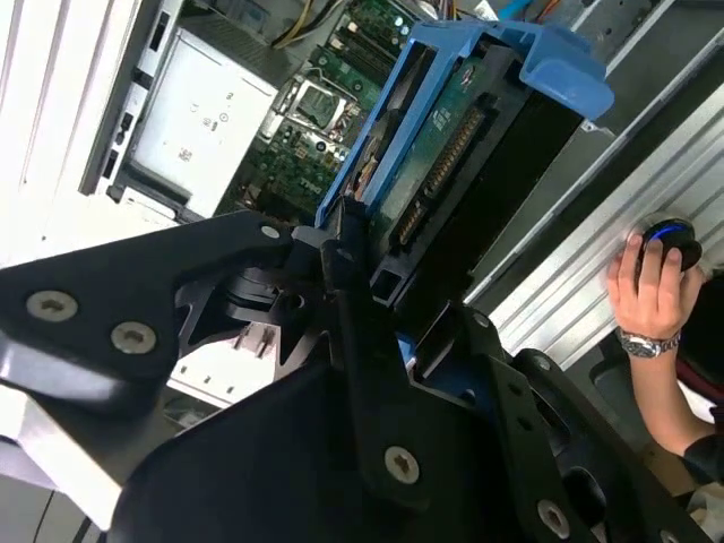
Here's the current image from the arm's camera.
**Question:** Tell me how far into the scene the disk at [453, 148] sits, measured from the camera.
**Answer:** 114 mm.

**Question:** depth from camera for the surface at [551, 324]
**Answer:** 642 mm.

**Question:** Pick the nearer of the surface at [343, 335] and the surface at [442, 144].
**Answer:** The surface at [343, 335].

